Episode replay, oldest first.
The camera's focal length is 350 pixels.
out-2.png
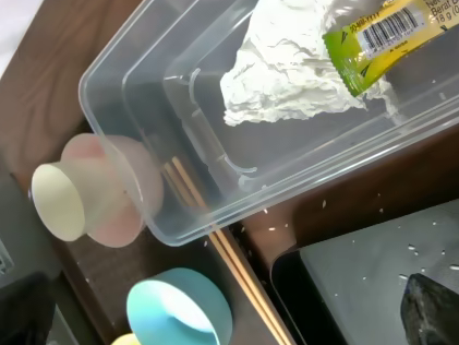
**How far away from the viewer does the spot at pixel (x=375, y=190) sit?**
Approximately 263 mm

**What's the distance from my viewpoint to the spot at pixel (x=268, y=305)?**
Approximately 337 mm

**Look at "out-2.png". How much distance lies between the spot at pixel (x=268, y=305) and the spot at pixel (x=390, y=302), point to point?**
Approximately 110 mm

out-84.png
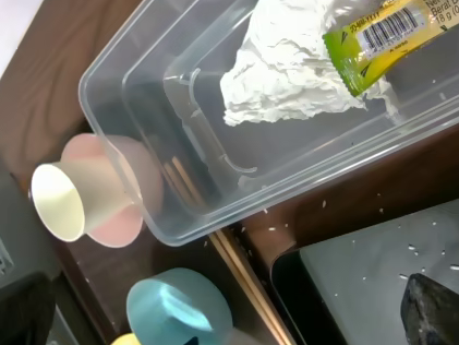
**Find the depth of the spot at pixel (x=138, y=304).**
Approximately 394 mm

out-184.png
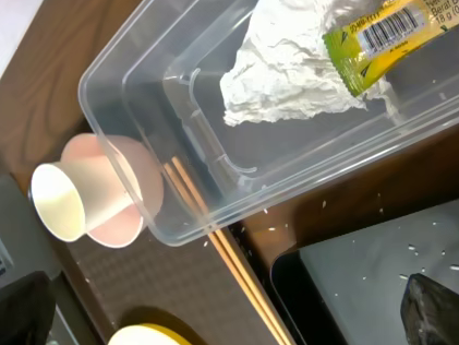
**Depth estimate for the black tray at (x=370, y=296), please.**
Approximately 287 mm

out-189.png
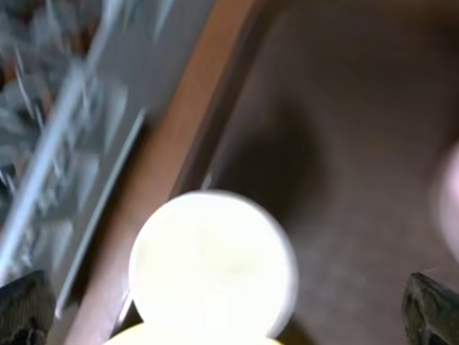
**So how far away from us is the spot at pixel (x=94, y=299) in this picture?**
Approximately 255 mm

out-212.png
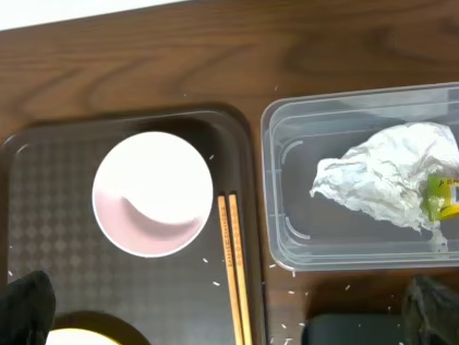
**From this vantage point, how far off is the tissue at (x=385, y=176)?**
Approximately 337 mm

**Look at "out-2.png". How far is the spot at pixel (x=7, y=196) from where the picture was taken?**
Approximately 513 mm

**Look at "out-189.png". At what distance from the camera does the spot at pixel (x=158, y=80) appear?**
Approximately 220 mm

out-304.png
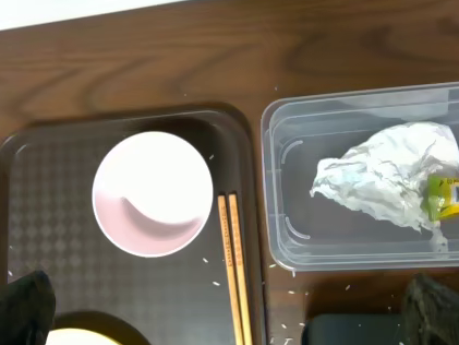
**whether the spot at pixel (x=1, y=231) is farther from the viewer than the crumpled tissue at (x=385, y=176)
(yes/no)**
Yes

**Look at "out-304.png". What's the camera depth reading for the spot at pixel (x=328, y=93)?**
Approximately 379 mm

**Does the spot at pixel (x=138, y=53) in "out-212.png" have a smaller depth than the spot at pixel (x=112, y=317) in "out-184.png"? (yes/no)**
Yes

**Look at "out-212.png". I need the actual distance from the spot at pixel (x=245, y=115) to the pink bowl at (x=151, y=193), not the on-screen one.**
Approximately 132 mm

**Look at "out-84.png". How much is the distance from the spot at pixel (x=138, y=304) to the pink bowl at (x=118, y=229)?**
Approximately 92 mm

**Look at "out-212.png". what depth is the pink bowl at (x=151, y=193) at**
Approximately 378 mm

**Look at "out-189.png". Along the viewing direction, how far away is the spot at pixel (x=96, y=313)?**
Approximately 255 mm

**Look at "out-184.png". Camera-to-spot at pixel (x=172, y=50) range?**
Approximately 276 mm

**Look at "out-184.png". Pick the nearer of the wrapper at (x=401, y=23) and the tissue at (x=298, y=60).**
The wrapper

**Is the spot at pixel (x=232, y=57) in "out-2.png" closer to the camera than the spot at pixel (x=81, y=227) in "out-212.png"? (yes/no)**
Yes

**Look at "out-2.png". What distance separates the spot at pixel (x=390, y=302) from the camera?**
Approximately 279 mm

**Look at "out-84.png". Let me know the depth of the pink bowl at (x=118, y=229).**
Approximately 370 mm

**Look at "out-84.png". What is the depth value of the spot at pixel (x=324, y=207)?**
Approximately 287 mm

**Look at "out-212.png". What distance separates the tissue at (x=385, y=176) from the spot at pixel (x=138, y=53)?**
Approximately 300 mm

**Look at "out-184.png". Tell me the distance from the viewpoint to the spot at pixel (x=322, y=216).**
Approximately 291 mm

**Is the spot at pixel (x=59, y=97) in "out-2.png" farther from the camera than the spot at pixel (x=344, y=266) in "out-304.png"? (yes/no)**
Yes

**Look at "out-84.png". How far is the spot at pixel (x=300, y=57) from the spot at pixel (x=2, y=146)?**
Approximately 481 mm

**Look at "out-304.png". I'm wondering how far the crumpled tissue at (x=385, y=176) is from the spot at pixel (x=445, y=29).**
Approximately 177 mm

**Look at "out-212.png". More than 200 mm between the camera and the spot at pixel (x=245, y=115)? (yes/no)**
Yes

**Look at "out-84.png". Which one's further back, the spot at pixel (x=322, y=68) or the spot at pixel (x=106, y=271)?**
The spot at pixel (x=106, y=271)

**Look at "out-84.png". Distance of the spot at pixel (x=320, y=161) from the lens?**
Approximately 271 mm

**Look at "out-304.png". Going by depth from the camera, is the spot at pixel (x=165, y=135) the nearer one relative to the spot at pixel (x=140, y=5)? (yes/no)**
Yes

